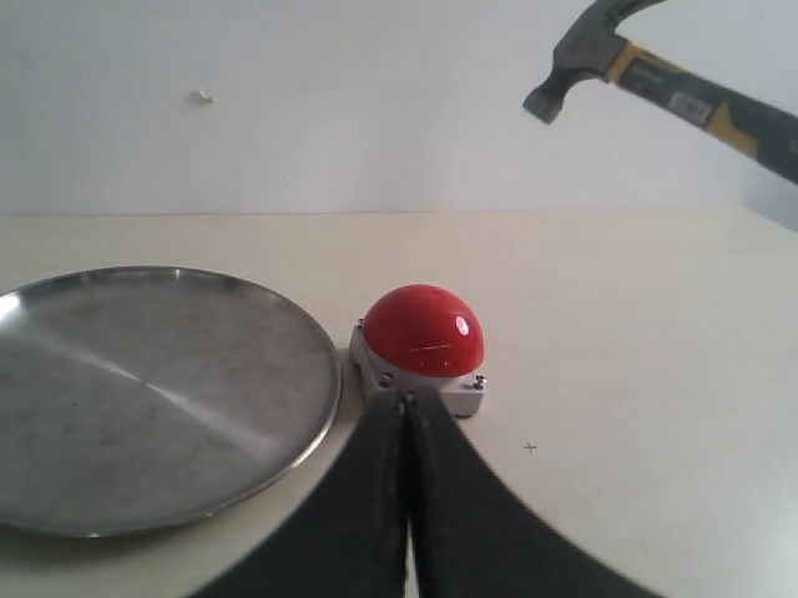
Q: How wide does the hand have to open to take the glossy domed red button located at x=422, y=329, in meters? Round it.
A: approx. 0.09 m
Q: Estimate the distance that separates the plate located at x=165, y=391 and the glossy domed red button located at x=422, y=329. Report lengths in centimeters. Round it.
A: approx. 18 cm
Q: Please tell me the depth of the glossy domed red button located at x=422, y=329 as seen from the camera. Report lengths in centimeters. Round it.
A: approx. 44 cm
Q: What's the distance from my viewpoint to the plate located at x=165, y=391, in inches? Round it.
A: approx. 16 in
